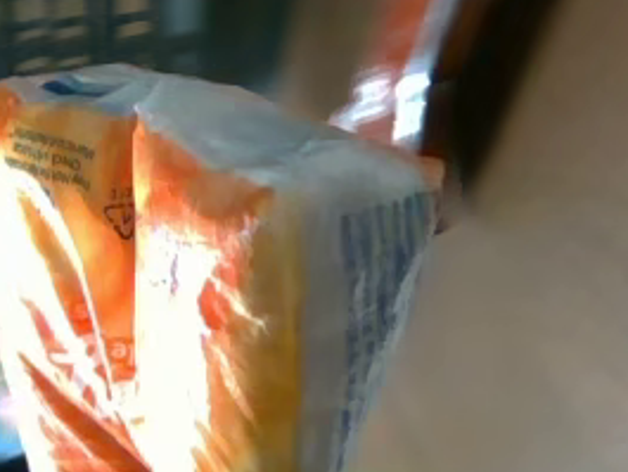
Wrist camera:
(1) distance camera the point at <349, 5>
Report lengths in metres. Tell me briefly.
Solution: Depth: 0.292 m.
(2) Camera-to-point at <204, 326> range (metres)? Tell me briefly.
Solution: Roughly 0.067 m from the viewpoint.
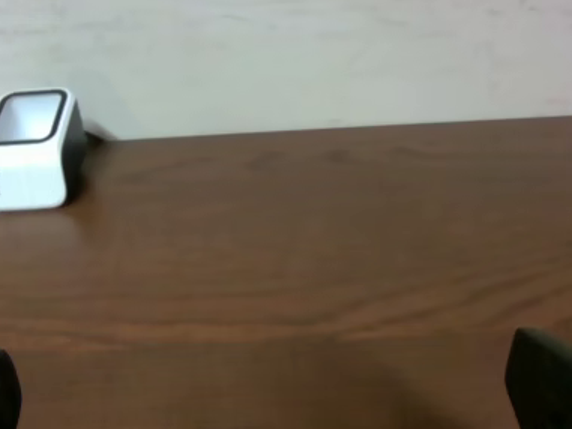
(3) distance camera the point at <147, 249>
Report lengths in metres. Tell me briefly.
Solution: Depth: 0.413 m.
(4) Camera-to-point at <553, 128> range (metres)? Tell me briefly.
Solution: Roughly 0.613 m from the viewpoint.
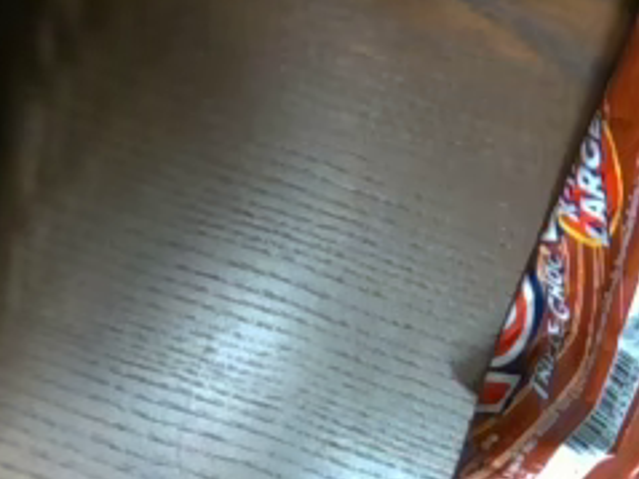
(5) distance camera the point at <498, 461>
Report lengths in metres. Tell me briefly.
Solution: Depth: 0.209 m.
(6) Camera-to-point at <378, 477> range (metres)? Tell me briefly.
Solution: Roughly 0.251 m from the viewpoint.
